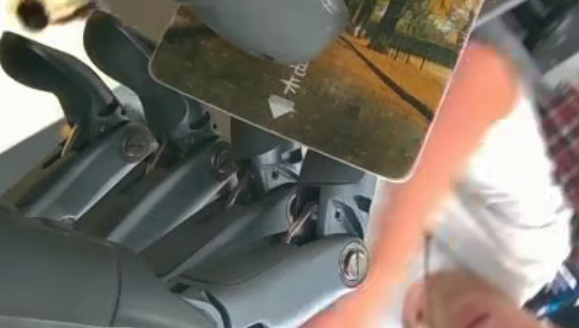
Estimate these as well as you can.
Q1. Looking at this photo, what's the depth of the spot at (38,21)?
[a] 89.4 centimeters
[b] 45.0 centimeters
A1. [b]

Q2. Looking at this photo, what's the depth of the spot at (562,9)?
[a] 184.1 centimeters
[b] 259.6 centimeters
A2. [b]

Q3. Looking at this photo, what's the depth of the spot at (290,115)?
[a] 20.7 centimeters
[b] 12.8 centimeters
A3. [b]

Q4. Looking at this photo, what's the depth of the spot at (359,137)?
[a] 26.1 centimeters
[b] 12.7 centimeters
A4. [b]

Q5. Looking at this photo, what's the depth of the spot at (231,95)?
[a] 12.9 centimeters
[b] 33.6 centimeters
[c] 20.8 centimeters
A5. [a]

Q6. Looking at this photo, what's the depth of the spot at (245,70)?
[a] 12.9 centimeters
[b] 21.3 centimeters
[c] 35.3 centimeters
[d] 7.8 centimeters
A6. [a]

